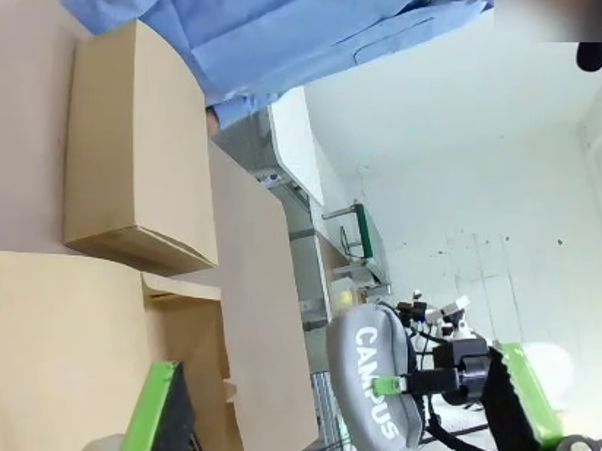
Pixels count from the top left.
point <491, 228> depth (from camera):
351.0 centimetres.
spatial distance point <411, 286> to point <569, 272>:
112.4 centimetres.
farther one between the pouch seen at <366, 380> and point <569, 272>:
Point <569, 272>.
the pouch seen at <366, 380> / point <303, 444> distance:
49.8 centimetres.
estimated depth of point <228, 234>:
92.1 centimetres.
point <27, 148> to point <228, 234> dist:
49.8 centimetres.
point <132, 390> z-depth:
39.2 centimetres.
